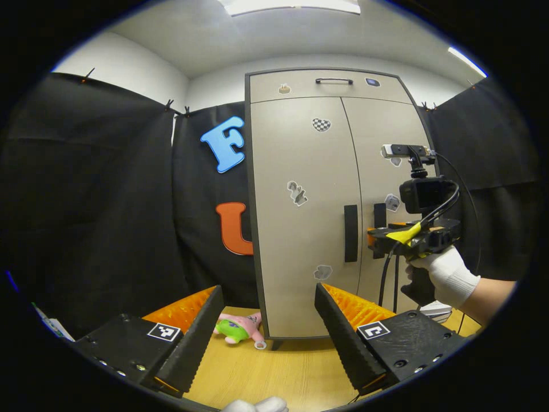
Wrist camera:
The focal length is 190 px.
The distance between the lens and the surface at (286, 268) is 43.3 centimeters.
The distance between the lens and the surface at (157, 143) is 81.5 centimeters.
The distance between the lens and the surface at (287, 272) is 43.3 centimeters.
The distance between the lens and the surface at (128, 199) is 64.0 centimeters.
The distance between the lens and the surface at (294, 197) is 42.8 centimeters.
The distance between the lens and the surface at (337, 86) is 40.9 centimeters.
